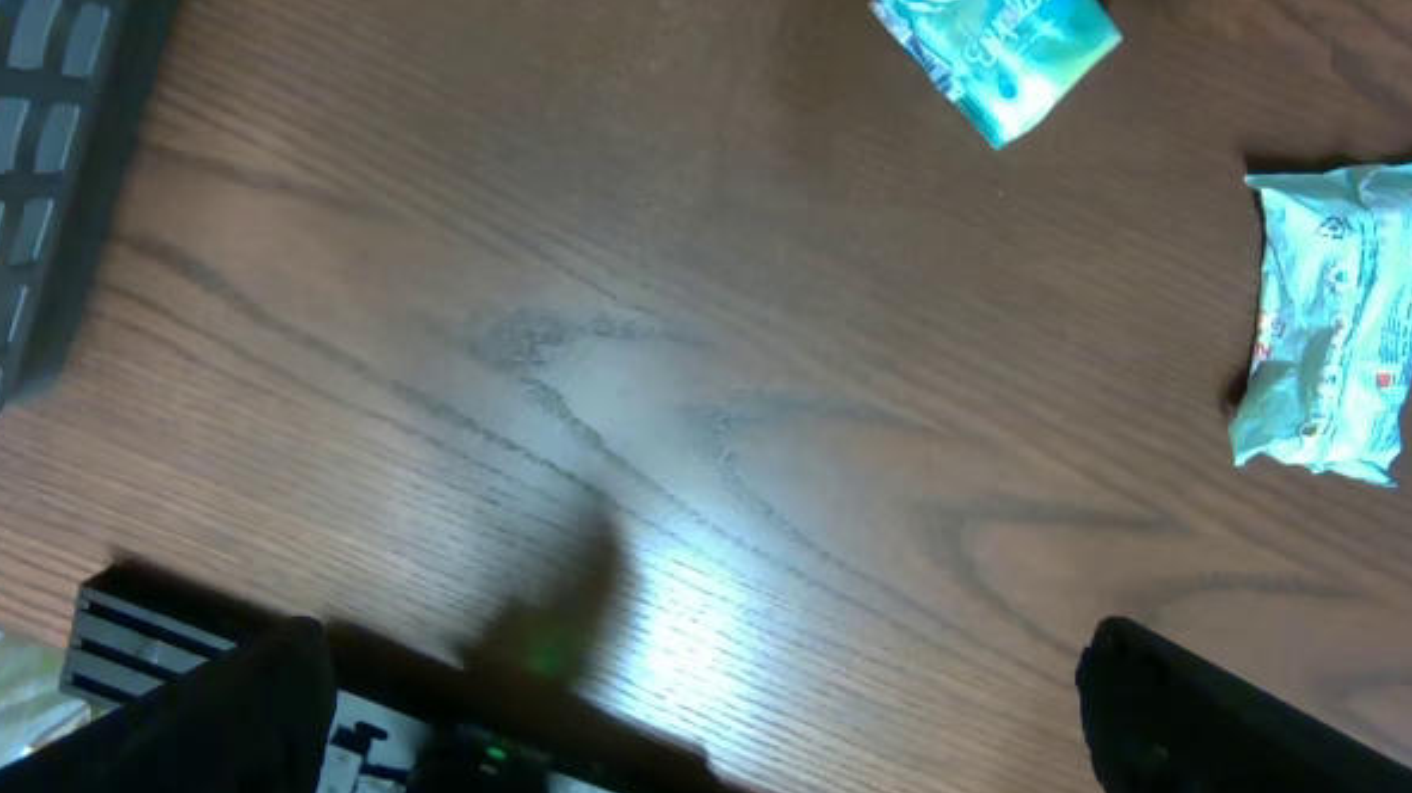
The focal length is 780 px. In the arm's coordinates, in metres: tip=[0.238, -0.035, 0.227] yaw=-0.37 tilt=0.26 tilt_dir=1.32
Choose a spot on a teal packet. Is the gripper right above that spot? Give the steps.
Teal packet: at (1358, 220)
Going straight down, the gripper lands at: (712, 361)
Gap right in the picture ≈ 0.251 m
Gap up in the picture ≈ 0.061 m
Picture right, in the arm's axes = (cos(yaw), sin(yaw)) = (cos(-0.37), sin(-0.37)) = (0.932, -0.362)
Picture up, in the arm's axes = (-sin(yaw), cos(yaw)) = (0.362, 0.932)
Move = gap right × picture right + gap up × picture up = 0.251 × (0.932, -0.362) + 0.061 × (0.362, 0.932) = (0.256, -0.034) m
New position = tip + move = (0.238, -0.035) + (0.256, -0.034) = (0.494, -0.069) m
Length of the move = √(0.256² + (-0.034)²) = 0.258 m
Lined up (within 0.02 m)? 0.258 ≥ 0.02, so no
